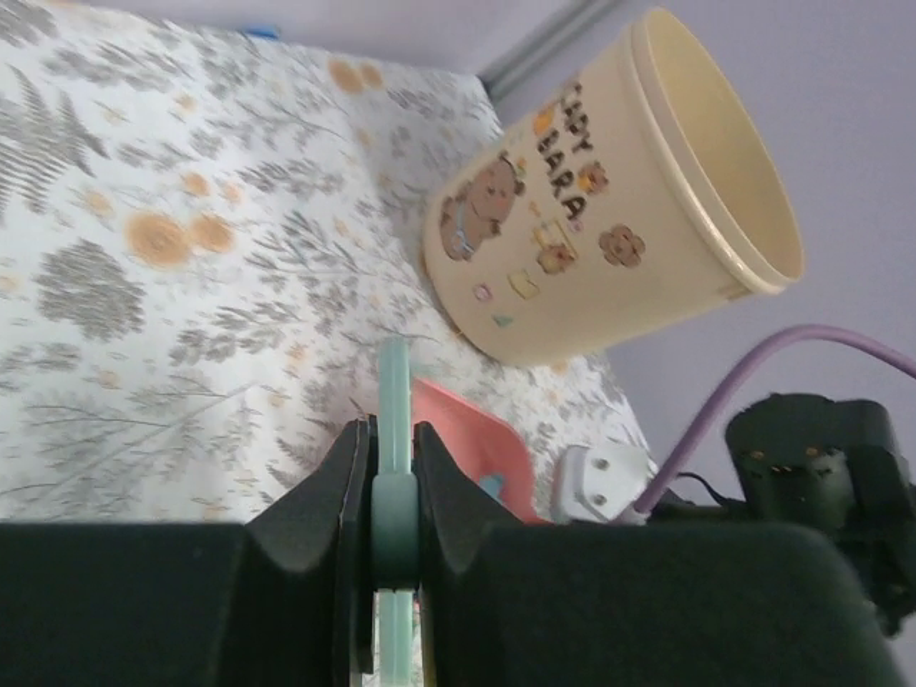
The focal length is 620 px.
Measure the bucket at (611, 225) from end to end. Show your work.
True size ≈ 31.6 cm
Edge pixels: (460, 329), (752, 125)
Apparent size = sqrt((752 - 460)^2 + (329 - 125)^2) = 356 px
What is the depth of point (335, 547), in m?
0.08
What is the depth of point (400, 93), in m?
0.64
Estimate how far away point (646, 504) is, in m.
0.34
